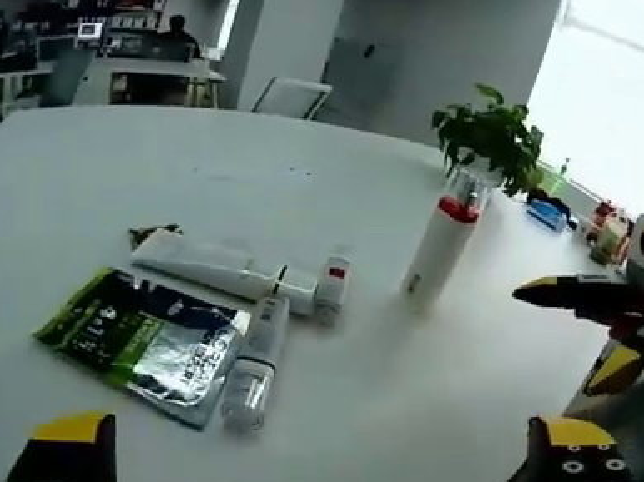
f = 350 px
Tell me which of pixel (87,122) and the green sachet at (142,336) sits nearer to the lens.
The green sachet at (142,336).
If I'm looking through this camera, how far away is pixel (29,316)? A rough figure will do.
22cm.
What depth does the camera see the red-collared pump bottle at (437,246) at? A rough figure will do.
35cm.
So how much further back is pixel (125,212) than pixel (504,427), then? A rough figure will do.
14cm.
Does pixel (429,162) sit beyond the 200cm mark from the camera?
No.
Can you tell if pixel (556,100) is closer to the camera than pixel (604,109)?
No.
